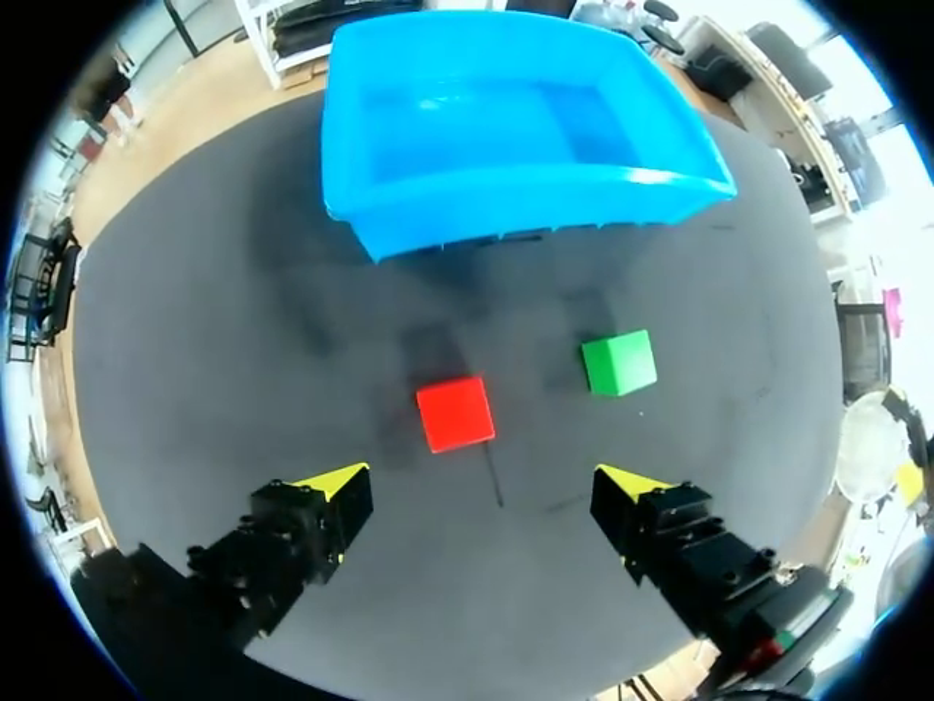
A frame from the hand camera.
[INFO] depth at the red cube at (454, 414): 13 centimeters
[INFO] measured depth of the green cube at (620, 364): 14 centimeters
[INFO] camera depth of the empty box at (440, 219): 13 centimeters
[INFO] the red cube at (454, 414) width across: 3 centimeters
